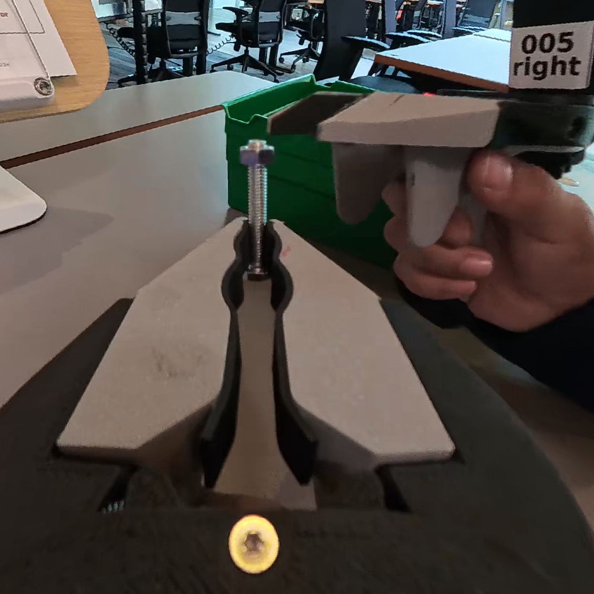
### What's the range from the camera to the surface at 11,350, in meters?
Around 0.231 meters.

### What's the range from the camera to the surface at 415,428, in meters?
Around 0.072 meters.

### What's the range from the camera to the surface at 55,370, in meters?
Around 0.075 meters.

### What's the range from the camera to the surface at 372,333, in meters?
Around 0.089 meters.

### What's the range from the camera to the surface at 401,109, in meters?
Around 0.135 meters.

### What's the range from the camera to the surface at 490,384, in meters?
Around 0.288 meters.

